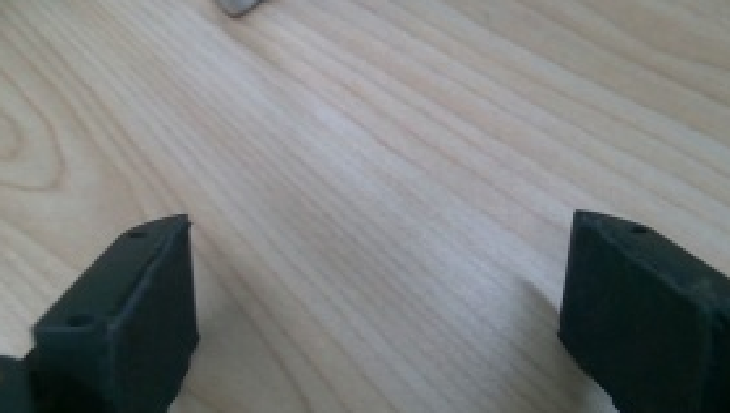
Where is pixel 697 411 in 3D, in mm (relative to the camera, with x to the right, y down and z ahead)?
(37, 23, 65)

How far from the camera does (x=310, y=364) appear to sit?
102mm

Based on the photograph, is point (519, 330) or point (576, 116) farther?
point (576, 116)

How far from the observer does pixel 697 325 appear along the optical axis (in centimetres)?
6.5

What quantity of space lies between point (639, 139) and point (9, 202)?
0.449 ft

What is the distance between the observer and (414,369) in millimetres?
102

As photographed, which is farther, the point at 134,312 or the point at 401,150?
the point at 401,150

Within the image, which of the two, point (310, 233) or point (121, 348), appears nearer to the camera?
point (121, 348)

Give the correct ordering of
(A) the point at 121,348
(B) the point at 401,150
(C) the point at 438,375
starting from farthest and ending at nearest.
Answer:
(B) the point at 401,150, (C) the point at 438,375, (A) the point at 121,348

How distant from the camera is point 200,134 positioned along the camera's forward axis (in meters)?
0.125

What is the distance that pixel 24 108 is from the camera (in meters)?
0.127

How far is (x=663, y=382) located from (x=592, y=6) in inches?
4.36

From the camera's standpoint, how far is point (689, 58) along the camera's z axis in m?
0.143

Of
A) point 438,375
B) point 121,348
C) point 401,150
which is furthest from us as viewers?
point 401,150

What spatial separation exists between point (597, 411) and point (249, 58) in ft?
0.345

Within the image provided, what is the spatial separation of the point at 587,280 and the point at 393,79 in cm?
6.9

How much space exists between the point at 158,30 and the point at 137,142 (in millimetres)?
35

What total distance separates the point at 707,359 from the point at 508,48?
0.315 feet

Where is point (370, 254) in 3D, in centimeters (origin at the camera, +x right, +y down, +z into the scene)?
(0.1, 1.0, 11.3)

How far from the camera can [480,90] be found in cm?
13.5

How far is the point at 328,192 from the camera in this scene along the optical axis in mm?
119

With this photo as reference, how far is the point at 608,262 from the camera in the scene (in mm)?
81

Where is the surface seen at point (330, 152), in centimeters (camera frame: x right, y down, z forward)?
(-0.8, -1.2, 12.4)
